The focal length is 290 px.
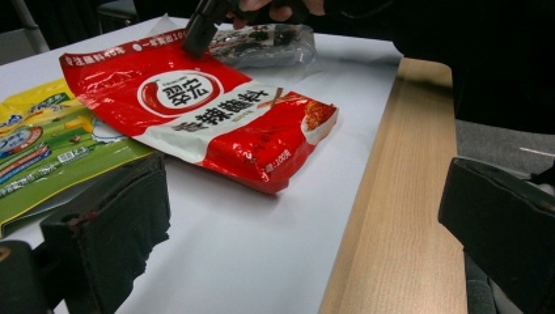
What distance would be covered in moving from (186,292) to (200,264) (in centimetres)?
1.6

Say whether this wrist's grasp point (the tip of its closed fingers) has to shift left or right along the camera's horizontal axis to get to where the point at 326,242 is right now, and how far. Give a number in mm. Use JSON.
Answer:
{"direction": "right", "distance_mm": 20}

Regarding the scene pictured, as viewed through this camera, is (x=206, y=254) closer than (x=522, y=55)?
Yes

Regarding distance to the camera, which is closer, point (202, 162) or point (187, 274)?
point (187, 274)

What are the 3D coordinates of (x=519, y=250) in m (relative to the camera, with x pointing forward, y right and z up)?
(0.066, 0.057, -0.022)

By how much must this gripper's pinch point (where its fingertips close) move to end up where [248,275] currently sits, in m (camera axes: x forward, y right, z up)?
(0.041, -0.026, -0.057)

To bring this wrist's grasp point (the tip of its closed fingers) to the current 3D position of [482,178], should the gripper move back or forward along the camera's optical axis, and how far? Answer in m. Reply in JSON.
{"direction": "back", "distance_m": 0.039}

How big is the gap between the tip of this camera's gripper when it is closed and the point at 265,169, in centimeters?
7.5

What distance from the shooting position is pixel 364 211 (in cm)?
21.4

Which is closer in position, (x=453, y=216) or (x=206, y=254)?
(x=453, y=216)

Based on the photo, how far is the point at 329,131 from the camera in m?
0.253

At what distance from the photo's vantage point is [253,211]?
0.621ft

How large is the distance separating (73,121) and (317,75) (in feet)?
0.868

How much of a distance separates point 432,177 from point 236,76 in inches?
8.46

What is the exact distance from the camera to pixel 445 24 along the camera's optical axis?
31.7cm

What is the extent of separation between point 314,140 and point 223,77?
0.130m

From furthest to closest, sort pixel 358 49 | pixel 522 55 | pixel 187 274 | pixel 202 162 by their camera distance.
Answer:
pixel 358 49
pixel 522 55
pixel 202 162
pixel 187 274

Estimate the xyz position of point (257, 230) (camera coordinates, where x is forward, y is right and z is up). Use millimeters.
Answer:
(177, -13, -46)

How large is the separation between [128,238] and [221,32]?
1.346ft

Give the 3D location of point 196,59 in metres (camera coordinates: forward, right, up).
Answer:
(0.309, -0.088, 0.107)

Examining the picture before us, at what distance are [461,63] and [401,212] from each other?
0.245 meters

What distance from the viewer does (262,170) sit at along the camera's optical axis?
0.606 feet

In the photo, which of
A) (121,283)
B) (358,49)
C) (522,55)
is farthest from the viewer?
(358,49)

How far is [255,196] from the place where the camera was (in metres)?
0.200

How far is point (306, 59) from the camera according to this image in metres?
0.347

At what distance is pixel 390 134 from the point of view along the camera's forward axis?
29.5 cm

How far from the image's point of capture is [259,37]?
369mm
